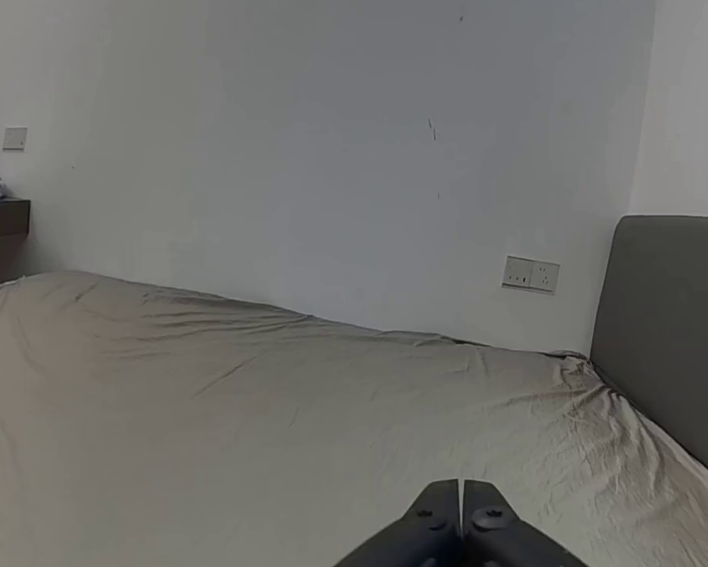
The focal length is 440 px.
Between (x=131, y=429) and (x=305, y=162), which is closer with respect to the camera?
(x=131, y=429)

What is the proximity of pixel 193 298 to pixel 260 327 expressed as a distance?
0.331 metres

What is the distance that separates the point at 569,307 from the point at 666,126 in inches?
26.21

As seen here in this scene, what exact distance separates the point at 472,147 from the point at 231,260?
34.20 inches

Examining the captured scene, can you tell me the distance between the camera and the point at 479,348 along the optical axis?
4.402 feet

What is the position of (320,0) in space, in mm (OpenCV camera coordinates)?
(-163, -942, 1314)

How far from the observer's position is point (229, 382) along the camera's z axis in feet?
2.936

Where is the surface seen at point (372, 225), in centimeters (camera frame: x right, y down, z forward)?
(5.5, -18.3, 139.2)

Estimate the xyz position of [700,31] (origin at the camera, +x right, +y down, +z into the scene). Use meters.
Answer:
(0.909, -0.735, 0.832)

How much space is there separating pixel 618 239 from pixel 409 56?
2.900ft

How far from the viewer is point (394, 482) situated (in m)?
0.617

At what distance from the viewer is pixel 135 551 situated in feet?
1.352

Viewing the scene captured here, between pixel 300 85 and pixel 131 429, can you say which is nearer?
pixel 131 429

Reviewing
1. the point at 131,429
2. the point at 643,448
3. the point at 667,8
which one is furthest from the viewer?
the point at 667,8

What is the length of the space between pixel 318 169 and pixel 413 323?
1.902 feet

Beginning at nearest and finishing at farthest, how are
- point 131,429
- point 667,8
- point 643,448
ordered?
point 131,429, point 643,448, point 667,8

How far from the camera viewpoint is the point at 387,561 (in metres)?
0.072

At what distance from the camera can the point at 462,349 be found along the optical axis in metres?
1.305

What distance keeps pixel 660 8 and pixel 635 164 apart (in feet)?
1.967

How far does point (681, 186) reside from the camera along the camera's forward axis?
3.035 feet

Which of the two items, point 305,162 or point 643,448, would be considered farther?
point 305,162

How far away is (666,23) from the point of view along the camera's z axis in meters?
1.030

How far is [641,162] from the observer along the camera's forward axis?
46.10 inches
